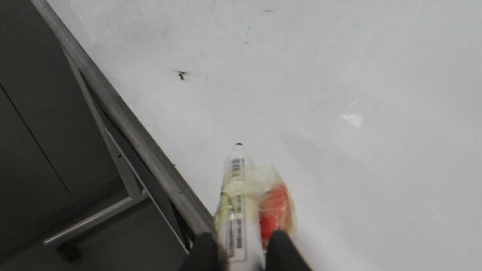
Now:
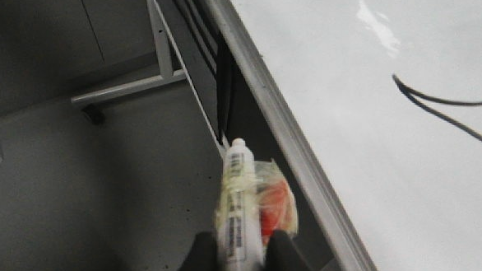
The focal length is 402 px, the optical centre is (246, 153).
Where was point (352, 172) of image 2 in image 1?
hidden
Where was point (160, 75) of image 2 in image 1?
[129, 196]
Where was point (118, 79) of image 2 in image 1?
[89, 210]
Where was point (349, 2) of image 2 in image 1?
[230, 104]
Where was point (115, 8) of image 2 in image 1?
[73, 146]
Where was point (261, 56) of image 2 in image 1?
[174, 165]
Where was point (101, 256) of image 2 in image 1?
out of view
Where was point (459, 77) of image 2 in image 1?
[325, 148]
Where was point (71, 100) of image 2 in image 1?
[45, 243]
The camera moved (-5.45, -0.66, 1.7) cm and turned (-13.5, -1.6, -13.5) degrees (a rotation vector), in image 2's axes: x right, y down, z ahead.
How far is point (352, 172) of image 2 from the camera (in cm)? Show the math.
In image 1: hidden, so can't triangulate
Depth ≈ 25.4 cm
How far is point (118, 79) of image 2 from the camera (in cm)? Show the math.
In image 1: (89, 210)
Lens distortion: small
With the camera's turn undone = (89, 210) rotated by (13.5, 1.6, 13.5) degrees = (103, 79)
Disparity in x = 103 − 118 = -15 px
Pixels from centre = 103 − 246 = -143 px
Depth = (focal length × move right − pixels from centre × move ahead) ÷ disparity = (402 × (-5.45) − (-143) × 1.7) ÷ (-15) = (-2190.9 − (-243.1)) ÷ (-15) = -1947.8 ÷ (-15) = 129.9 cm
